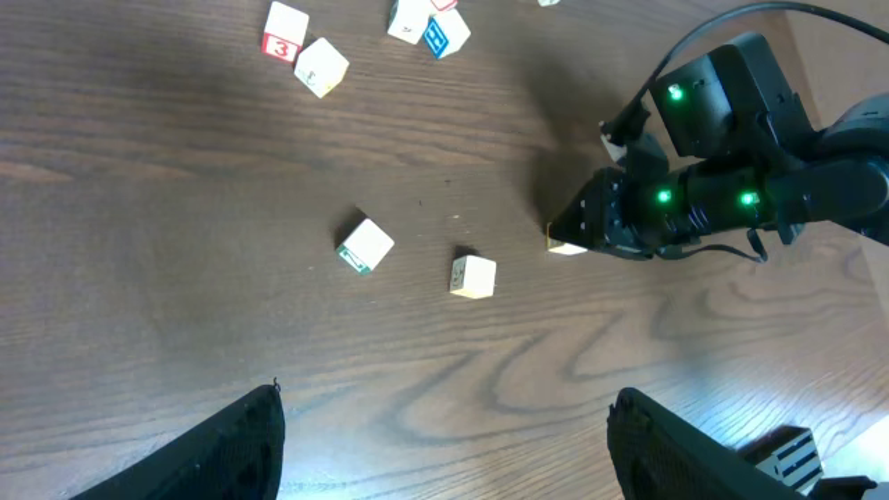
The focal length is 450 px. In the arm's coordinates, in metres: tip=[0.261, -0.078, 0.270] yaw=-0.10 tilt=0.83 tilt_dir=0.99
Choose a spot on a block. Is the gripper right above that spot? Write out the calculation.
Block: pixel (279, 40)
Spot straight below the gripper: (278, 379)
Gap right in the picture ≈ -0.029 m
Gap up in the picture ≈ 0.265 m
Picture right, in the arm's axes = (cos(yaw), sin(yaw)) = (cos(-0.10), sin(-0.10)) = (0.995, -0.100)
Picture up, in the arm's axes = (-sin(yaw), cos(yaw)) = (0.100, 0.995)
Move = gap right × picture right + gap up × picture up = -0.029 × (0.995, -0.100) + 0.265 × (0.100, 0.995) = (-0.002, 0.267) m
New position = tip + move = (0.261, -0.078) + (-0.002, 0.267) = (0.259, 0.189) m
Length of the move = √((-0.002)² + 0.267²) = 0.267 m
Lined up (within 0.02 m)? 0.267 ≥ 0.02, so no
